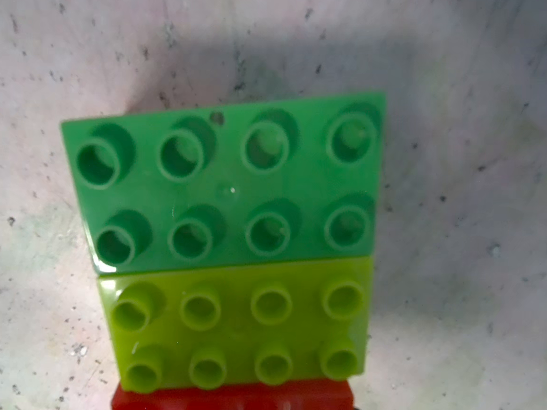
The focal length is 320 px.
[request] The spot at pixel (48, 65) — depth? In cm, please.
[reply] 9.1 cm.
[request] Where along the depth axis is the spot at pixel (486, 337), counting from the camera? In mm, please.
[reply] 132 mm.
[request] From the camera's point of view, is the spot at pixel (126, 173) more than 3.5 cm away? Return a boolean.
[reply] True
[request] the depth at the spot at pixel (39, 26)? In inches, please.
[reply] 3.5 in.
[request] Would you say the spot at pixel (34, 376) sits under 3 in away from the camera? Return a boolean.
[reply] False
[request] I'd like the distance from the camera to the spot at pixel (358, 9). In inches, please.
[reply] 3.9 in.
